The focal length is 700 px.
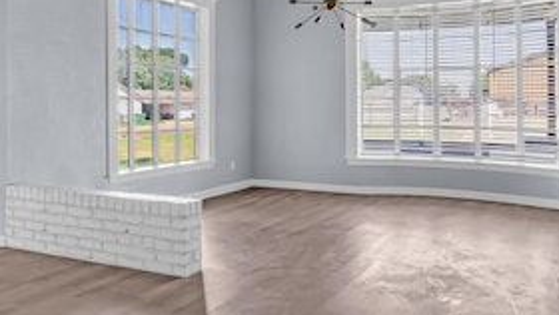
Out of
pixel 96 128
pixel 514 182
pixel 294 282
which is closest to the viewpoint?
pixel 294 282

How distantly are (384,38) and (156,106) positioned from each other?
10.1ft

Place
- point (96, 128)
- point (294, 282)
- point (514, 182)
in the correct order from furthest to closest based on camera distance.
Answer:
point (514, 182) → point (96, 128) → point (294, 282)

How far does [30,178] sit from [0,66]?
3.16ft

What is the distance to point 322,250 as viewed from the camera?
18.8 feet

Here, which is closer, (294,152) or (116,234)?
(116,234)

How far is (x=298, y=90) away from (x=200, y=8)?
5.72ft

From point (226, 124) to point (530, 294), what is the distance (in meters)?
4.84

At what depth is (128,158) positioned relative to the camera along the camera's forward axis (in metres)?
7.04

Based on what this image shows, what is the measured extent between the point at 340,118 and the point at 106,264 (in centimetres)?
470

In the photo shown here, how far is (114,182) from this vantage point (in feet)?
22.0

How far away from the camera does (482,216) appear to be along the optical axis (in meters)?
7.55

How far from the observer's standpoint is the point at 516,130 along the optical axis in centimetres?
840

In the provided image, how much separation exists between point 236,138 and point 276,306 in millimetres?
5084

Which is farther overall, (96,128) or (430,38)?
(430,38)

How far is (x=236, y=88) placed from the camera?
9.07 meters

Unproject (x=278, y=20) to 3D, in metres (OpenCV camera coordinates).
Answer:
(-0.03, -1.81, 9.34)

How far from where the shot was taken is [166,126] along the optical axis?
25.5 feet

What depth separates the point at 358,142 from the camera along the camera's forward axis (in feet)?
29.8

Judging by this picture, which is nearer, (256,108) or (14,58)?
(14,58)

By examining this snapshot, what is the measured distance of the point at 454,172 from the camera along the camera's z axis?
8702mm

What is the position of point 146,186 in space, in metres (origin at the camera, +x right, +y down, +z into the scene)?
(-1.40, 0.30, 7.28)

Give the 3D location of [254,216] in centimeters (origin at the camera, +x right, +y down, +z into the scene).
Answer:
(-28, 59, 727)
